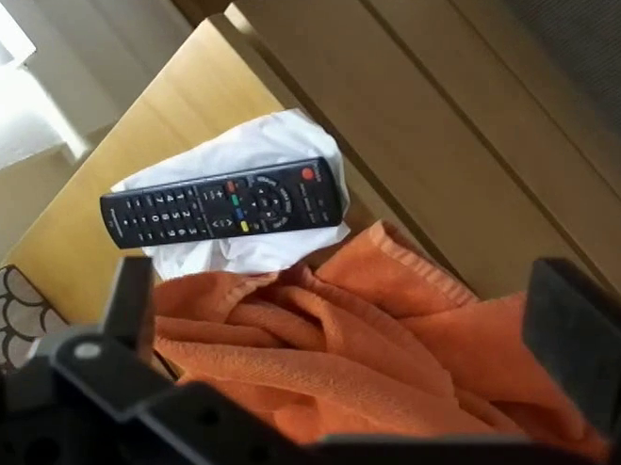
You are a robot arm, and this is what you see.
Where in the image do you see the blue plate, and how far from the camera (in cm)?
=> Can't see any blue plate.
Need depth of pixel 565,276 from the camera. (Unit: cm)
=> 15.4 cm.
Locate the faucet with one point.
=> Not in frame.
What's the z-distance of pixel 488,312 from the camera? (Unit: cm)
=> 48.0 cm.
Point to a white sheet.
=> 250,148
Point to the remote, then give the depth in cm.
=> 220,202, 50.9 cm
